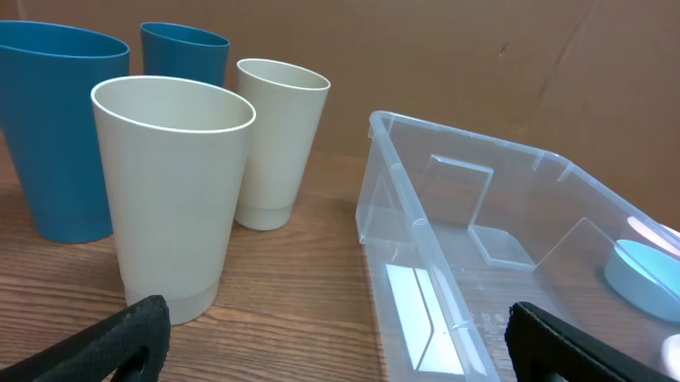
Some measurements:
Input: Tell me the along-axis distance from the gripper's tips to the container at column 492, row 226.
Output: Roughly 34.8 cm.
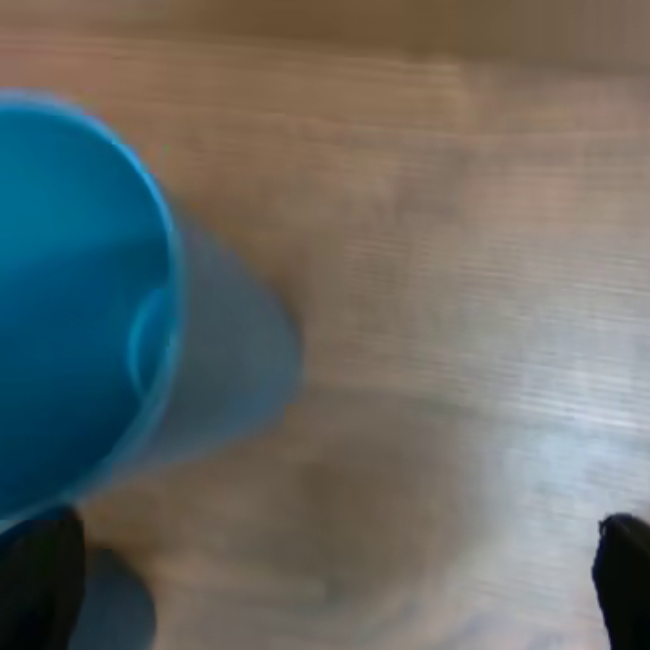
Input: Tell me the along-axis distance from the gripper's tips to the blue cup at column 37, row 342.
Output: Roughly 10.9 cm.
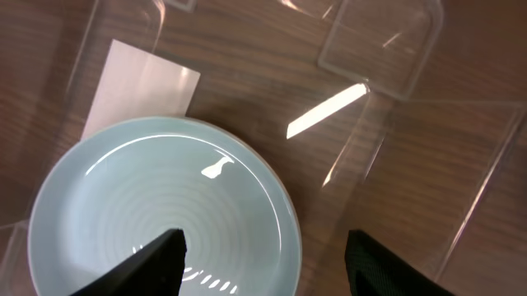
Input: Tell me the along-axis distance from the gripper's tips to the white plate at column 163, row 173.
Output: Roughly 9.4 cm.
